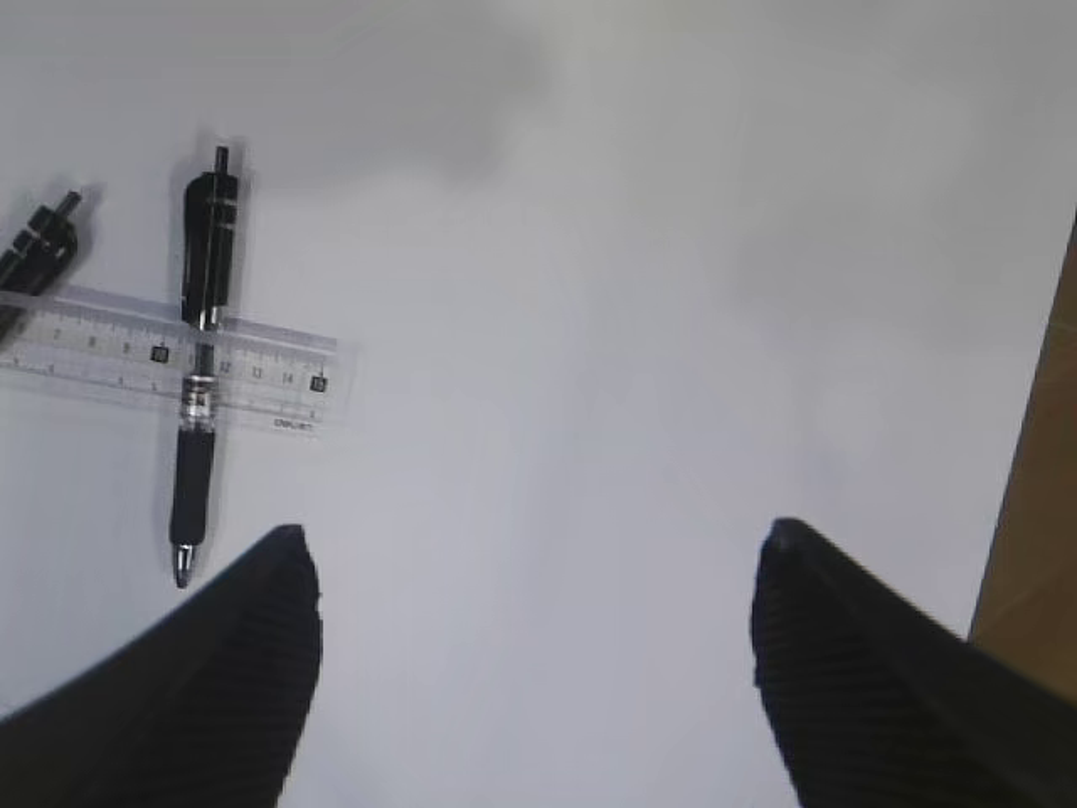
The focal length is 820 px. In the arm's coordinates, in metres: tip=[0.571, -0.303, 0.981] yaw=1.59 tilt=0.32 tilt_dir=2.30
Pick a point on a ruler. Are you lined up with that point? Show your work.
Ruler: at (167, 356)
Spot straight below the gripper: (394, 334)
Offset right in the picture ≈ -0.074 m
Offset up in the picture ≈ -0.003 m
Picture right, in the arm's axes = (cos(yaw), sin(yaw)) = (cos(1.59), sin(1.59)) = (-0.019, 1.000)
Picture up, in the arm's axes = (-sin(yaw), cos(yaw)) = (-1.000, -0.019)
Move = offset right · picture right + offset up · picture up = -0.074 · (-0.019, 1.000) + (-0.003) · (-1.000, -0.019) = (0.004, -0.074) m
New position = tip + move = (0.571, -0.303) + (0.004, -0.074) = (0.575, -0.377) m
Distance to move = √(0.004² + (-0.074)²) = 0.074 m
Lined up (within 0.02 m)? 0.074 ≥ 0.02, so no
